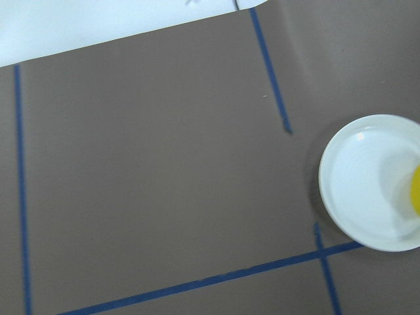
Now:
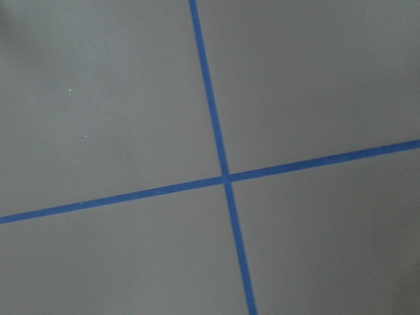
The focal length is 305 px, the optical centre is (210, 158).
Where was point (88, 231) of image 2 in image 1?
out of view
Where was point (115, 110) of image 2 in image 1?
out of view
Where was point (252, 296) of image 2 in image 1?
out of view
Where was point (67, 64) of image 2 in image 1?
out of view
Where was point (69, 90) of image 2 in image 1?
out of view
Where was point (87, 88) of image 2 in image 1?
out of view
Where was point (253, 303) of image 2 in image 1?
out of view
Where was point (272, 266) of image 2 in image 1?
out of view
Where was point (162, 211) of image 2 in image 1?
out of view
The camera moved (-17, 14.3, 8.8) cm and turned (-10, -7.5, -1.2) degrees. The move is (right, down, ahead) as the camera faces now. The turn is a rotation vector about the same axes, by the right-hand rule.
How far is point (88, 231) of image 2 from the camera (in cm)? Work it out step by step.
Match in image 1: out of view, so can't triangulate
Depth by eye ≈ 41.5 cm
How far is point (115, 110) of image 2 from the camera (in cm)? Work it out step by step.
Match in image 1: out of view, so can't triangulate
Depth by eye ≈ 42.6 cm
